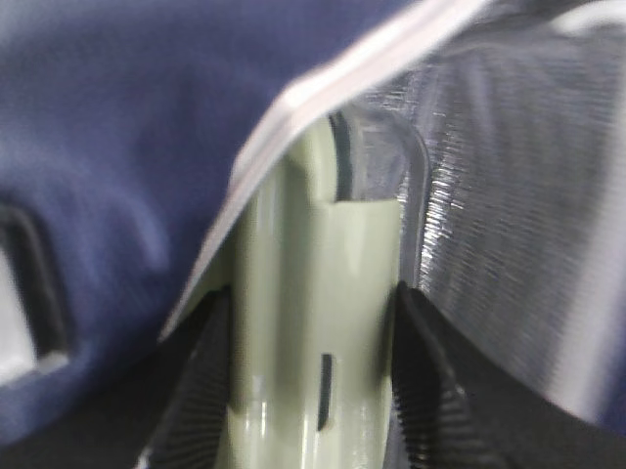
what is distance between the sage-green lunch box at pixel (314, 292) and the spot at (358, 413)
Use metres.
0.027 m or so.
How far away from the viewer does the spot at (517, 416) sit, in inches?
2.6 in from the camera.
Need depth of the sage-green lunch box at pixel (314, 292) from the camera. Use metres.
Approximately 0.095 m.
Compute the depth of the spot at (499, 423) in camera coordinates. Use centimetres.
Around 6.5 cm.
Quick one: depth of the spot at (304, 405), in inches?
The depth is 3.9 in.
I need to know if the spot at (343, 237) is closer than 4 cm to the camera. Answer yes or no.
No
